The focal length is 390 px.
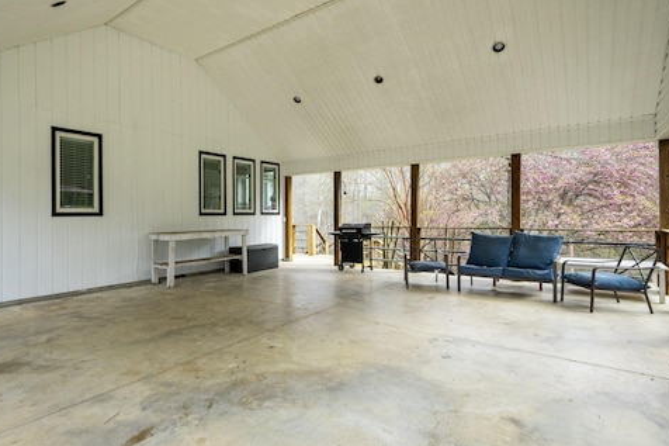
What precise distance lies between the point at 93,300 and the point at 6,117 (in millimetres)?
2599

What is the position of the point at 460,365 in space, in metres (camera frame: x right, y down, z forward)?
(0.94, 1.09, 3.09)

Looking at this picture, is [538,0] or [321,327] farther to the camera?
[538,0]

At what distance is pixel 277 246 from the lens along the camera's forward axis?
340 inches

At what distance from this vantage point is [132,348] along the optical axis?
126 inches

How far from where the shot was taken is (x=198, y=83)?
7.30m

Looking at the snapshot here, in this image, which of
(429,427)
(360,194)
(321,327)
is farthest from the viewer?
(360,194)

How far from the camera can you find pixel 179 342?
3.39m

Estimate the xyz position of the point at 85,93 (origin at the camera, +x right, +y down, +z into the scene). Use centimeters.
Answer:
(-372, -192, 537)

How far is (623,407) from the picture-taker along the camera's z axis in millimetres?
2517

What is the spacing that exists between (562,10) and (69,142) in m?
6.64

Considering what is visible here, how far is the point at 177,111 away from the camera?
685 centimetres

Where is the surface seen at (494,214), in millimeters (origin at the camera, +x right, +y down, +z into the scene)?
(4169, -229, 10801)

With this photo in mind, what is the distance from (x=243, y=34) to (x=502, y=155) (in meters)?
4.94

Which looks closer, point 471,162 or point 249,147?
point 249,147

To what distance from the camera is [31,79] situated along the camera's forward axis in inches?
186

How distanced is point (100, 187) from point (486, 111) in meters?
6.28

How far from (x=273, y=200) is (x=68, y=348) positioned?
6377mm

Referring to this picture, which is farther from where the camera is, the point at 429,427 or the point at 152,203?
the point at 152,203

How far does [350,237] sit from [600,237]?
561 cm

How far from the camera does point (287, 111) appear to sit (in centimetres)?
796

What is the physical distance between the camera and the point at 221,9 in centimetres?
549

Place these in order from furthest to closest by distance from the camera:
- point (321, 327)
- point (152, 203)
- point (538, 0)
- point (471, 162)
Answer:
point (471, 162) > point (152, 203) > point (538, 0) > point (321, 327)
